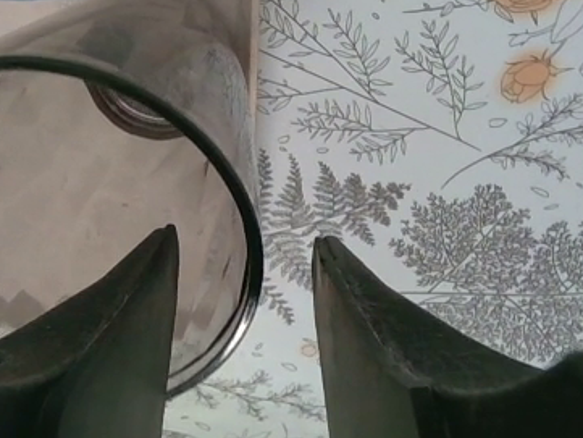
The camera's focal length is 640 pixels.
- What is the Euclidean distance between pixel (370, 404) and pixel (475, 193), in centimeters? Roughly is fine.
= 21
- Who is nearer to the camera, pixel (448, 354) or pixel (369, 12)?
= pixel (448, 354)
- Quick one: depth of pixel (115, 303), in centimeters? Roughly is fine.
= 10
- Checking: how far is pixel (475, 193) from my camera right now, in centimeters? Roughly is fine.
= 28
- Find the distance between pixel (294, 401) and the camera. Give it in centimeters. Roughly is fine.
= 34
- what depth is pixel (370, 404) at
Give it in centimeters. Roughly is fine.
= 8
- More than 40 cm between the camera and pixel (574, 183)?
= no
